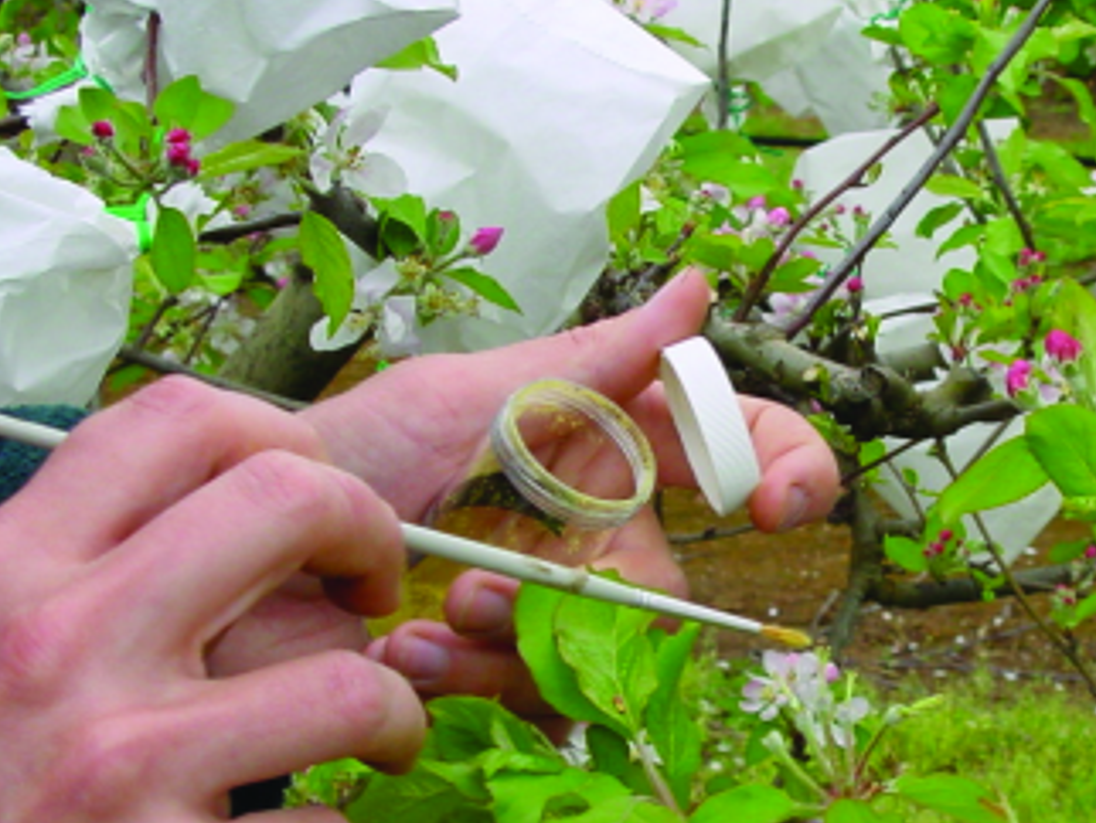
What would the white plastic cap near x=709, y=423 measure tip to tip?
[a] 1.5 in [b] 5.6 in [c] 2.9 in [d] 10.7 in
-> [a]
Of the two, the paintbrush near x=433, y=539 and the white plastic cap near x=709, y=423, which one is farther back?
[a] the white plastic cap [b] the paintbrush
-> [a]
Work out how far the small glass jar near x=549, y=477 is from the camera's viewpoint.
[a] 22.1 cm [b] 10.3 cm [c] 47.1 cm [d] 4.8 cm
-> [c]
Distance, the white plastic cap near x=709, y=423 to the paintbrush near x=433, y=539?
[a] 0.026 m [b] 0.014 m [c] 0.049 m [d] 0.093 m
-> [d]
